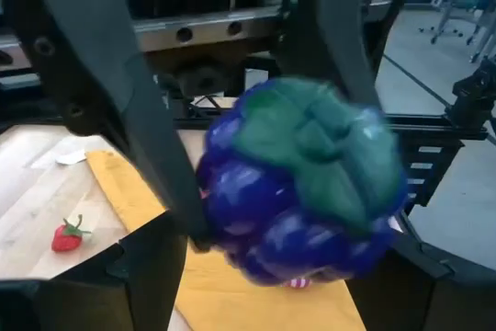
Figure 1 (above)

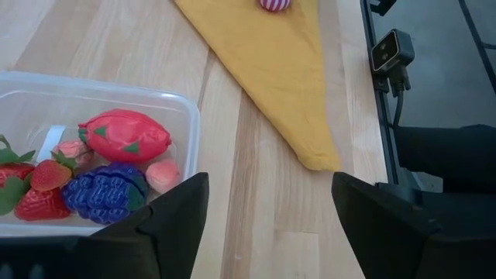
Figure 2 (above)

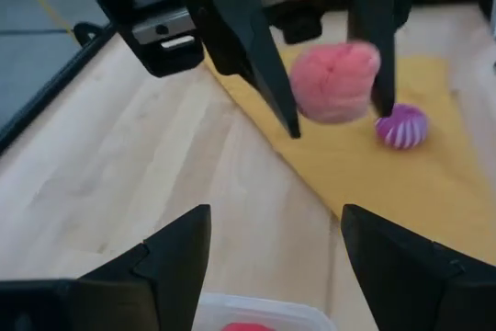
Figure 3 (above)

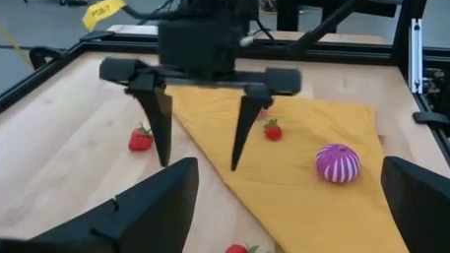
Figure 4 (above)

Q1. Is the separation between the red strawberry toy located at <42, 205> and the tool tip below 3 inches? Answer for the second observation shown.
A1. No.

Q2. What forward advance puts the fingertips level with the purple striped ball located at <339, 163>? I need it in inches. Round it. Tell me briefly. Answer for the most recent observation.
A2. Something like 10 inches.

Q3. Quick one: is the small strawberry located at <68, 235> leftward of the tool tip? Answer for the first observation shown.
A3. Yes.

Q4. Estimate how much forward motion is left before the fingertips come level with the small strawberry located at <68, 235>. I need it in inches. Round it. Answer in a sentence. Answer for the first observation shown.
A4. I'd say 9 inches.

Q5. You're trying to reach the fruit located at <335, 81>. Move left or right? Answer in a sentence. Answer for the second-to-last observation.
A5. For the fruit located at <335, 81>, it's right.

